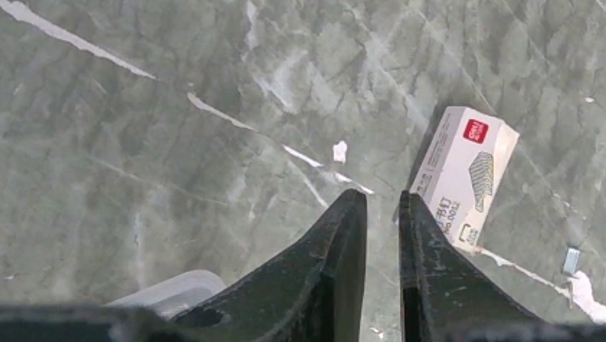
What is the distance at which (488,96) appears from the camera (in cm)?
26.2

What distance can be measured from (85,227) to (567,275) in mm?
199

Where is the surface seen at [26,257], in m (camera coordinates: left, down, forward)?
(0.096, 0.030, 0.240)

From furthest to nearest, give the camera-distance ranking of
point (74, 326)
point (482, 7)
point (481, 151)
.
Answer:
point (482, 7) → point (481, 151) → point (74, 326)

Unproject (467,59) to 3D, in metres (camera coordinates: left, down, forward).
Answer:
(-0.071, -0.048, 0.260)

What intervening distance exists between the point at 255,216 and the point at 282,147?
2.9 centimetres

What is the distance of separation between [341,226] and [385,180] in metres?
0.143

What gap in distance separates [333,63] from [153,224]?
9.3 centimetres

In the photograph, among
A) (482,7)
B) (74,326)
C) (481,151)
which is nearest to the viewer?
(74,326)

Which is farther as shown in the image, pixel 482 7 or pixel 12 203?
pixel 482 7

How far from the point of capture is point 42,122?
24.0cm

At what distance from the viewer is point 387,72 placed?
256 mm

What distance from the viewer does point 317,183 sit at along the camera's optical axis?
0.253 m

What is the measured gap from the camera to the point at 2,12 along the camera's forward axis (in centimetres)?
23.8

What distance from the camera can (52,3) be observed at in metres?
0.240

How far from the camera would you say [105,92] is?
0.243 meters

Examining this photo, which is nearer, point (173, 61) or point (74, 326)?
point (74, 326)

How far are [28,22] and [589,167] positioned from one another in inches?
9.30

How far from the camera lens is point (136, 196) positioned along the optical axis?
24.4 centimetres

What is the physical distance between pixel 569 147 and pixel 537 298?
6.9 centimetres

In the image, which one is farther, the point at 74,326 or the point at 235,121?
the point at 235,121

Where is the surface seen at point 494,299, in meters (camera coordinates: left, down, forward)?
(-0.026, 0.017, 0.082)

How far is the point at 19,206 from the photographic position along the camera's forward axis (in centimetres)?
24.0
